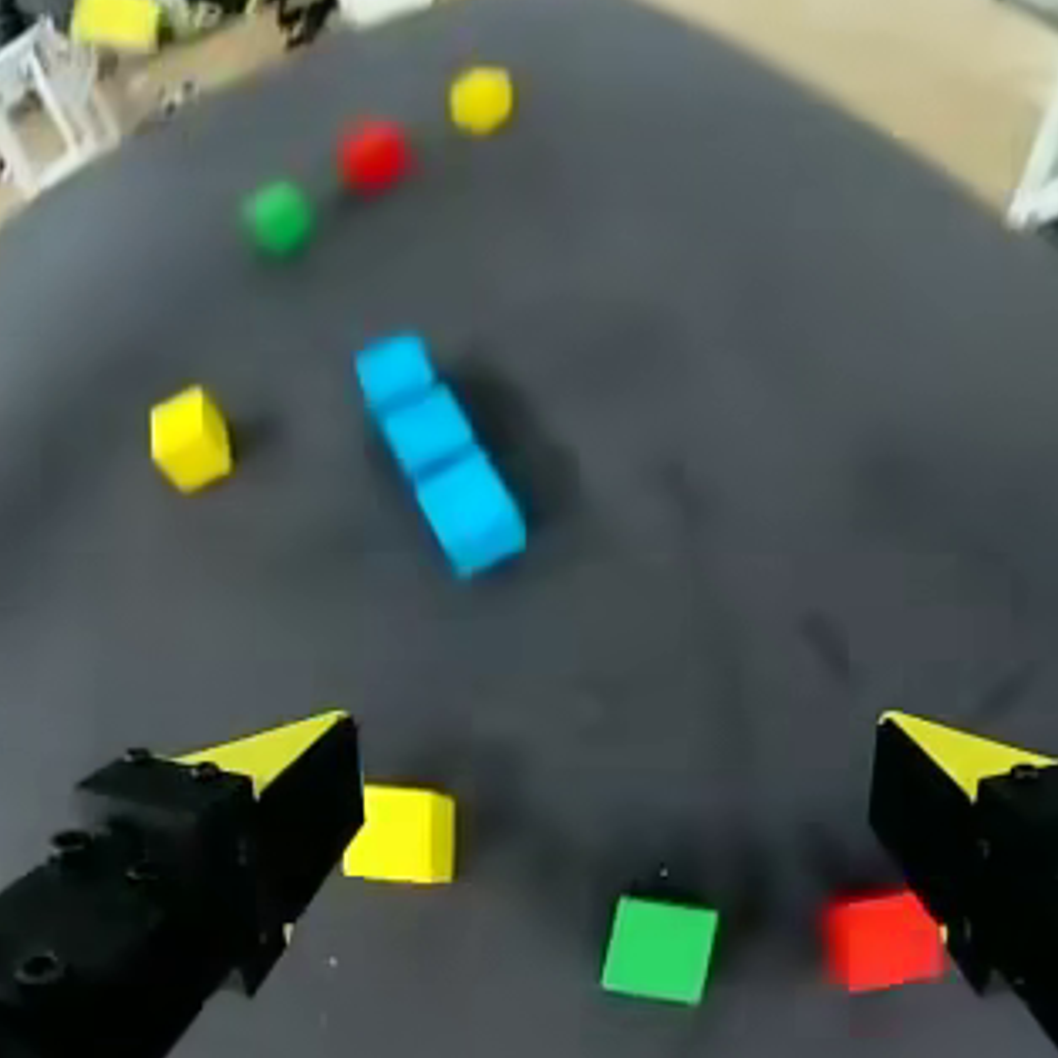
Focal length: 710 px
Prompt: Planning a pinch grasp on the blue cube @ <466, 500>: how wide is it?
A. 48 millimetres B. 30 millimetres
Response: B

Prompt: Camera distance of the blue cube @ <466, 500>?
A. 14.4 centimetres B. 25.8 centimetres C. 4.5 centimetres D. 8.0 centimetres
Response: B

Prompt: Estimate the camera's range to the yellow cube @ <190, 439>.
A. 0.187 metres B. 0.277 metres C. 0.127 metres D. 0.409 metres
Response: B

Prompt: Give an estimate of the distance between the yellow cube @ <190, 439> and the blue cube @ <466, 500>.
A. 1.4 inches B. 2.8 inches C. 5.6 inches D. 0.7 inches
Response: C

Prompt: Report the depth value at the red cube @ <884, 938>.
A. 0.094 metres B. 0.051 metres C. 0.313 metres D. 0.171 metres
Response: D

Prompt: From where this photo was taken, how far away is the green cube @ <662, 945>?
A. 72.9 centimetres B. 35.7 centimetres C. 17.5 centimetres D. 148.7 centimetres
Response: C

